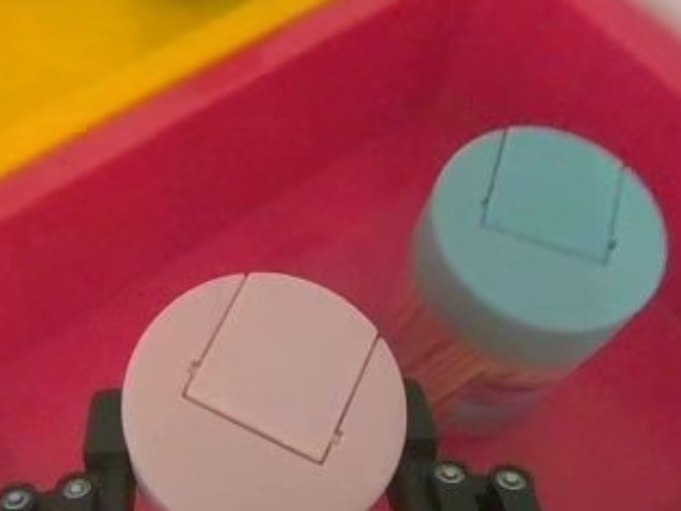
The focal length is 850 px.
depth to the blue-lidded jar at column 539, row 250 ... 17.9 centimetres
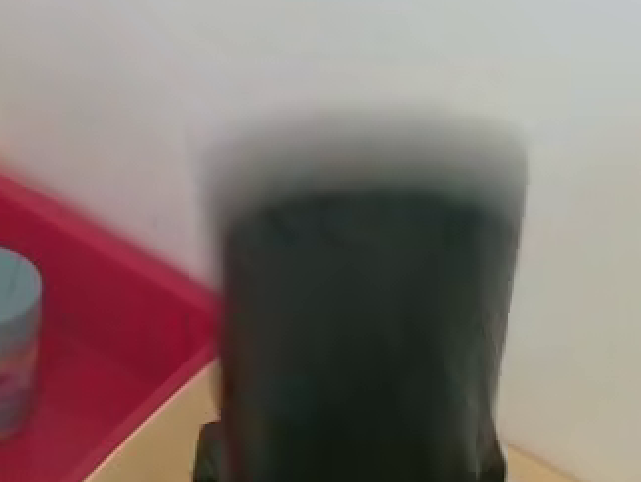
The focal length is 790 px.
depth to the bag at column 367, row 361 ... 11.9 centimetres
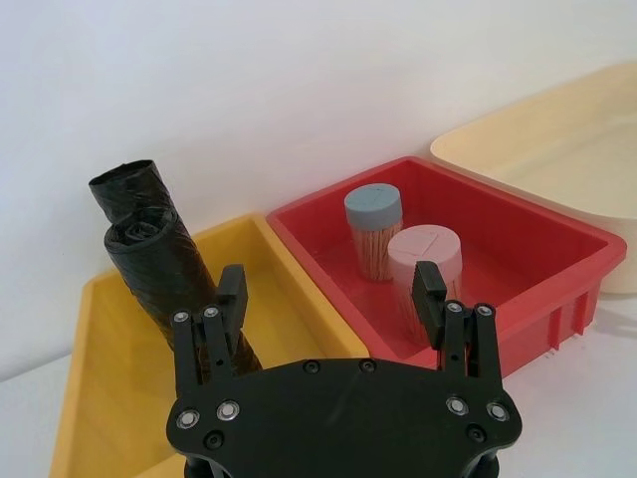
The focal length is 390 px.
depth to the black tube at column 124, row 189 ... 28.0 centimetres
